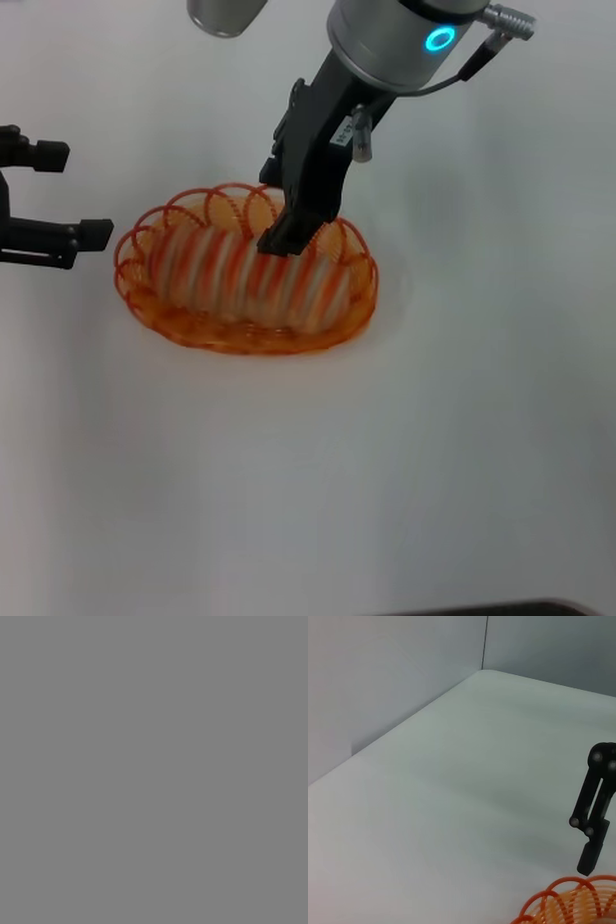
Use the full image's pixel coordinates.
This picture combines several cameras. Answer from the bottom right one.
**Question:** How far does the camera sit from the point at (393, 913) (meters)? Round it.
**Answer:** The camera is 0.37 m from the point at (393, 913).

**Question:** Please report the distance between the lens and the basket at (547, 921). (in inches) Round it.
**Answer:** It's roughly 13 in from the lens.

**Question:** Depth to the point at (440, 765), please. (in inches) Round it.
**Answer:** About 22 in.

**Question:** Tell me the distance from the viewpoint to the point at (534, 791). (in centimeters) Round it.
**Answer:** Roughly 53 cm.

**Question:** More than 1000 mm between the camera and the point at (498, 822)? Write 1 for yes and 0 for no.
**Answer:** 0

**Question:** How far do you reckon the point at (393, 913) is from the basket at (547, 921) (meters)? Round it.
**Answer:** Around 0.12 m.

